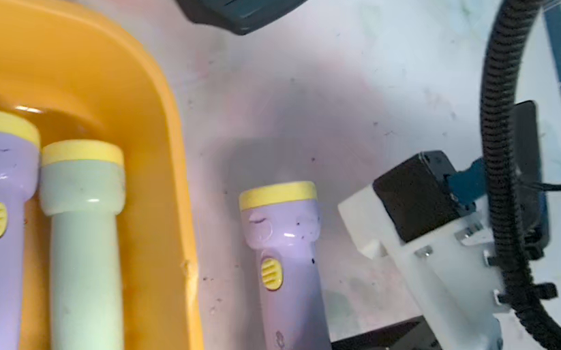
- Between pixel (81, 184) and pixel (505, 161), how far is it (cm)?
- About 17.4 centimetres.
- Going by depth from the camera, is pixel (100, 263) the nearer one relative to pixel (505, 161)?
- No.
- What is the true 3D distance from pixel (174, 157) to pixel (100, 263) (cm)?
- Straight line: 6.1 centimetres.
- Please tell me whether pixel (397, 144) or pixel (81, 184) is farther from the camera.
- Looks like pixel (397, 144).
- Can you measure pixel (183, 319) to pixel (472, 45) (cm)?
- My estimate is 53.6 centimetres.
